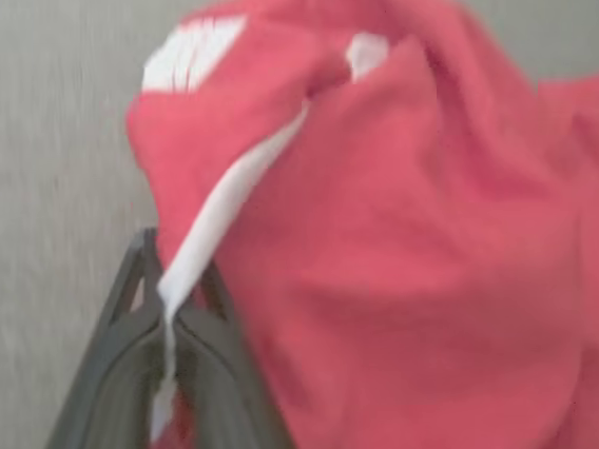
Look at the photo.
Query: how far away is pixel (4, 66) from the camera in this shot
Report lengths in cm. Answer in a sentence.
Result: The camera is 19.1 cm from pixel (4, 66).
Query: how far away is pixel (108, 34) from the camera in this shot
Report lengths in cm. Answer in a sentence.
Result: The camera is 22.1 cm from pixel (108, 34).
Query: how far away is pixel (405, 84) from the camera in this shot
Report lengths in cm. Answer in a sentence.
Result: The camera is 14.5 cm from pixel (405, 84).
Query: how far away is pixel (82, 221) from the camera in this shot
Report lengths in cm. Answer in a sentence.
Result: The camera is 15.9 cm from pixel (82, 221).
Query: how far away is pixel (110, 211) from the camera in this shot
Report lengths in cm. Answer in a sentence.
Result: The camera is 16.4 cm from pixel (110, 211).
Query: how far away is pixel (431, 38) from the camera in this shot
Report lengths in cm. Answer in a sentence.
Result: The camera is 16.6 cm from pixel (431, 38).
